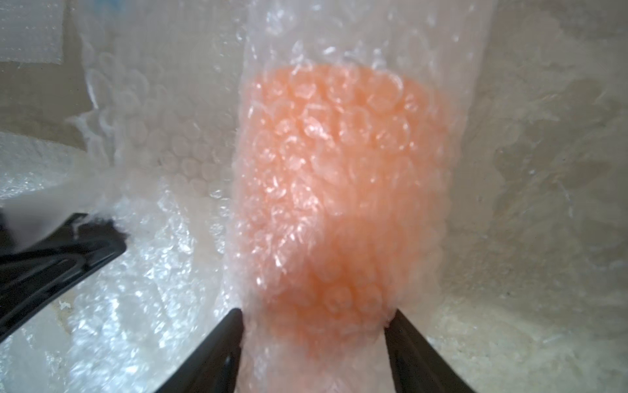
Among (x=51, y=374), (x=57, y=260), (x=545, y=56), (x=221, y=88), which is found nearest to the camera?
(x=57, y=260)

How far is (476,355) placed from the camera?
0.125 m

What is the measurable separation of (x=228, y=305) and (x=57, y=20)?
0.304 metres

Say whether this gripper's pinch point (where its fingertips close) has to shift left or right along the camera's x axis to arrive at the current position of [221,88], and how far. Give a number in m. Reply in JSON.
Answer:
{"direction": "left", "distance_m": 0.067}

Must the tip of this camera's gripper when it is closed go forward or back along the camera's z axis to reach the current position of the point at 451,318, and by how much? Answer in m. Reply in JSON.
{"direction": "forward", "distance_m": 0.033}

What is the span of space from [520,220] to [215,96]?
204 millimetres

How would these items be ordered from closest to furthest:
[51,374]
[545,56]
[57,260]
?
[57,260]
[545,56]
[51,374]

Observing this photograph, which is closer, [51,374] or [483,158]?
[483,158]

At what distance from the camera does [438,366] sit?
6.4cm

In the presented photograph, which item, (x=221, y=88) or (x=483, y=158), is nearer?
(x=483, y=158)

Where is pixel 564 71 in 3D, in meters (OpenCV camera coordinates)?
(0.129, -0.059, 0.112)

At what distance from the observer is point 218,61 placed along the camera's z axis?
162 millimetres

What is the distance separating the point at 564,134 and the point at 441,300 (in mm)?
103

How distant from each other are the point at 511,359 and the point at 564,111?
126mm

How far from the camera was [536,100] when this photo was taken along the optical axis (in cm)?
11.5

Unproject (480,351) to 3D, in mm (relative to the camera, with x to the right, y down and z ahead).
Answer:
(95, 82, 124)

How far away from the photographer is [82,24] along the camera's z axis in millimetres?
200

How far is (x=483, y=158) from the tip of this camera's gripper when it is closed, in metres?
0.121

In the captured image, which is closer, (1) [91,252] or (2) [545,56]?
(1) [91,252]

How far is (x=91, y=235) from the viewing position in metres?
0.088

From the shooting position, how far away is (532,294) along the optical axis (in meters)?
0.118

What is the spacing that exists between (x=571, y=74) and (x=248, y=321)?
0.189 metres

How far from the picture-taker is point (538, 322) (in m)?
0.117

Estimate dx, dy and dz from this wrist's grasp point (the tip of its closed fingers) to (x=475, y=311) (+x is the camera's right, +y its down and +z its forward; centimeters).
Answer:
(9.2, 1.0, 3.0)

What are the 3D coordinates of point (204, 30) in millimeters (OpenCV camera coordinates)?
(-81, -116, 165)

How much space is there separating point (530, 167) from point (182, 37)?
24.4 cm

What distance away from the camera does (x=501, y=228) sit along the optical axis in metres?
0.121
